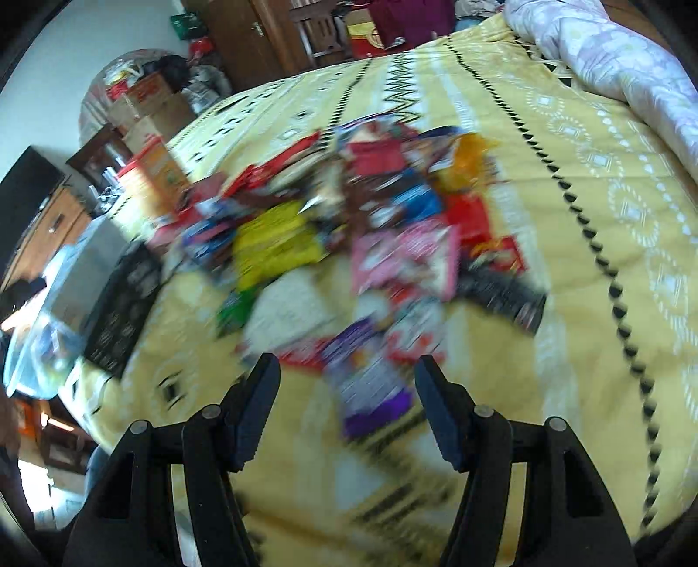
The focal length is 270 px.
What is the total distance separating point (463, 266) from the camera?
18.2 cm

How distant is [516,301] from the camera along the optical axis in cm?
15.6

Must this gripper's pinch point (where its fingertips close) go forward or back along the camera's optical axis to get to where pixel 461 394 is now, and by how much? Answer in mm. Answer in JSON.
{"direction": "back", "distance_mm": 48}

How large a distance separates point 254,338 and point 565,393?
9.52 inches

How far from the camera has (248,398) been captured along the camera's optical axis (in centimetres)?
7.8

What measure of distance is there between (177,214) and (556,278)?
0.498 metres

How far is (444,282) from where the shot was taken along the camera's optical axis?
0.180 m

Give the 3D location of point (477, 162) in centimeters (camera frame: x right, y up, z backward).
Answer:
(12.4, 12.2, -21.3)

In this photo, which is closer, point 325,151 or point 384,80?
point 325,151

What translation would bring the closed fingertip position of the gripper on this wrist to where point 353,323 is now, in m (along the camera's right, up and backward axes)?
(0.003, 0.013, -0.061)

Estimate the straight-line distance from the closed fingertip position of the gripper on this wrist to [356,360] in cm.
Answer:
4.4

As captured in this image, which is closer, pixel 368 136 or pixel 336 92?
pixel 368 136

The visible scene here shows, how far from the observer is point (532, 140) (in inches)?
10.52

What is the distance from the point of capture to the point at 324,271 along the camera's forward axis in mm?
245

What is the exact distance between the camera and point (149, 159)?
28.3 centimetres

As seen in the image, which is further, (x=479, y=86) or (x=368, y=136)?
(x=479, y=86)

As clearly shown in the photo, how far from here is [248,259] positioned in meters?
0.231

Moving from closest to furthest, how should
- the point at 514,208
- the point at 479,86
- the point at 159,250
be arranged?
the point at 514,208 → the point at 159,250 → the point at 479,86

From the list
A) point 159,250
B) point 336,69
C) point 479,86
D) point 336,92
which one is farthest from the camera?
point 336,69

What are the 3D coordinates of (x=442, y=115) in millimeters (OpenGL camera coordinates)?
(158, 292, -356)

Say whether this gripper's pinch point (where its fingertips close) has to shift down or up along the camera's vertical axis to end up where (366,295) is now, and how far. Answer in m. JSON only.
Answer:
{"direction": "up", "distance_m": 0.033}

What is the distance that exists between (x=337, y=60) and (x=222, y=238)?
185.1cm

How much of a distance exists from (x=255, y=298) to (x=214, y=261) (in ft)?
0.267

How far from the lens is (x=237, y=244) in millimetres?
241

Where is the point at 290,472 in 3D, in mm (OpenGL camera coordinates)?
(-37, -117, -140)

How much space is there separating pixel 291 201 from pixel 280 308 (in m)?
0.108

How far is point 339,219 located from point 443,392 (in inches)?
6.73
